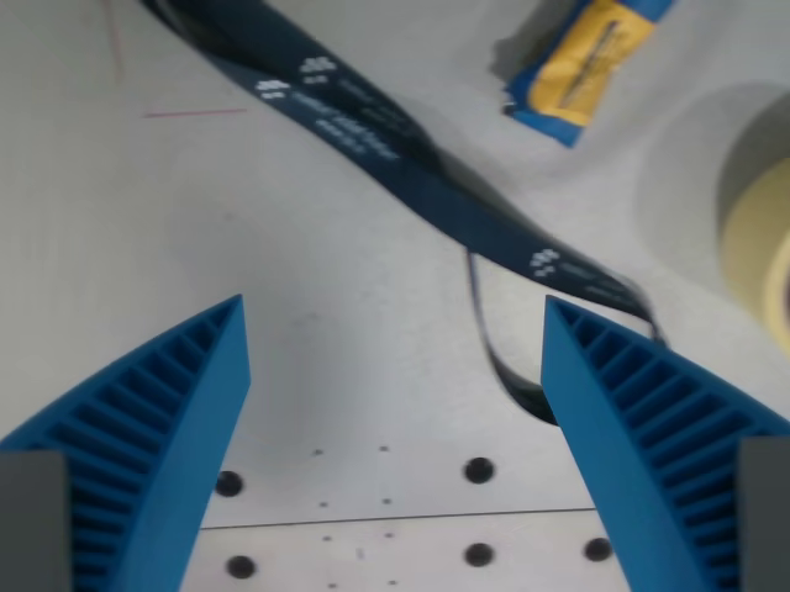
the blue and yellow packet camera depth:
31 cm
